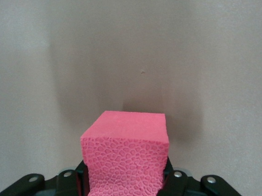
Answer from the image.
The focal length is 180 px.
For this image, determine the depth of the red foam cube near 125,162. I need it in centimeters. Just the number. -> 12.2
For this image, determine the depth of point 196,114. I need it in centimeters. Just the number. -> 16.3
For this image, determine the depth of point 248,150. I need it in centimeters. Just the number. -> 15.2
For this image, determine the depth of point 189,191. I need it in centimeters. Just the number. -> 10.3
